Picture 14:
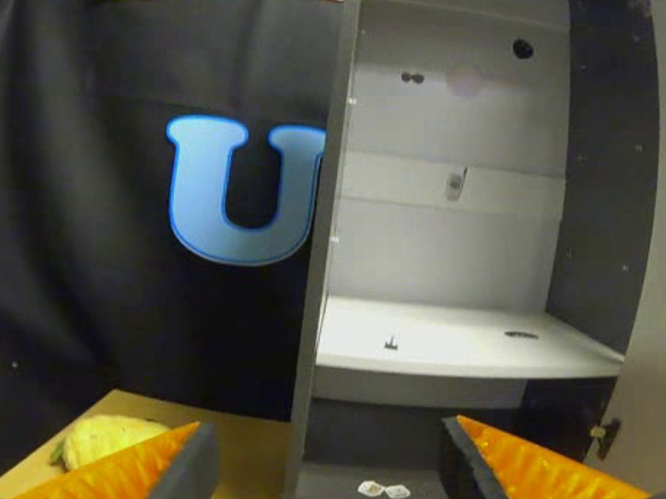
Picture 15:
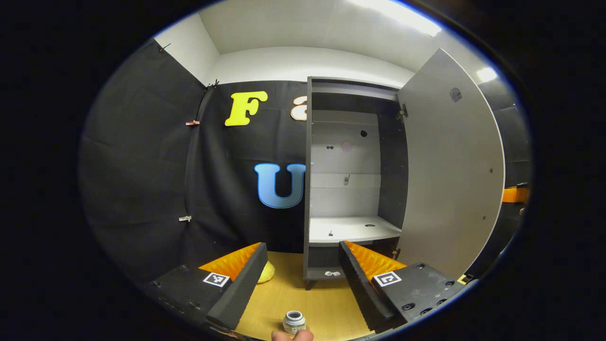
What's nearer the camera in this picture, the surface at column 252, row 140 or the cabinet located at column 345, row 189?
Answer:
The cabinet located at column 345, row 189.
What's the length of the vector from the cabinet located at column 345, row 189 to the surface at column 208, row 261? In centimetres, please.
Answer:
110.4 centimeters.
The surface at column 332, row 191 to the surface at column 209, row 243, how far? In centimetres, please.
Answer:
91.0 centimeters.
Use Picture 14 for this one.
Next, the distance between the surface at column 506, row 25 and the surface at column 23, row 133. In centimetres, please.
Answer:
91.1 centimeters.
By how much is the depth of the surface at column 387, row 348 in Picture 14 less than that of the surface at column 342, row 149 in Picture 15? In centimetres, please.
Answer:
23.9 centimeters.
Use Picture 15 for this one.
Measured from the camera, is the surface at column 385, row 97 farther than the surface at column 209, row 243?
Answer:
Nope.
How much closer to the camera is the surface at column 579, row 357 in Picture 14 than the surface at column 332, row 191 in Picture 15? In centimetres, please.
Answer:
24.6 centimeters.
